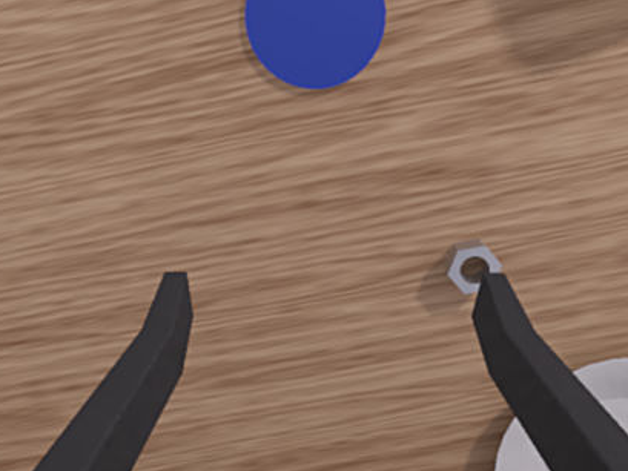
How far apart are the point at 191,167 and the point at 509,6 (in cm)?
23.6

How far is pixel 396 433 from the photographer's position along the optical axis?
0.47 m

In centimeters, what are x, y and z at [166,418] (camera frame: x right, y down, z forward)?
(-11.6, 14.4, 47.6)

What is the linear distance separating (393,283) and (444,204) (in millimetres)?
67

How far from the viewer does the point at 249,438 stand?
478 millimetres

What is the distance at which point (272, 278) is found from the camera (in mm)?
438

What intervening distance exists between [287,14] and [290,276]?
18.1cm

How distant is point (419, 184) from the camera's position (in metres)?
0.41

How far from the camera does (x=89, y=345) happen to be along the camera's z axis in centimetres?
46.1

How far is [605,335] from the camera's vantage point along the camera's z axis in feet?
1.44

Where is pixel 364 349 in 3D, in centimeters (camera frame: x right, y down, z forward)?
(3.8, 8.5, 45.1)

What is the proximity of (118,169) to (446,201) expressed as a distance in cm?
23.1

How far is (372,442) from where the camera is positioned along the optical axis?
1.555 ft

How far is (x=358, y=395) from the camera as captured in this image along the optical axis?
0.46 meters
